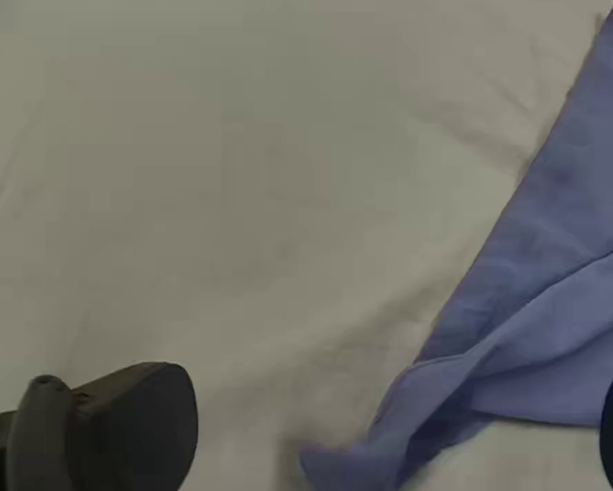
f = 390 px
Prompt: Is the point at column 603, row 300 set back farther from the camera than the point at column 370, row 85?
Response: No.

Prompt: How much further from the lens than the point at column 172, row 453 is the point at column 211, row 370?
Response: 2.8 in.

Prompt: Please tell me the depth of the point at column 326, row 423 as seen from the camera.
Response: 5.8 in.

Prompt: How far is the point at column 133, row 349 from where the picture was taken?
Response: 6.2 in.

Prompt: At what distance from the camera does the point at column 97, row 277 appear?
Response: 6.7 in.

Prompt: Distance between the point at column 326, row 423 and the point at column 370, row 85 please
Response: 7.0 in.

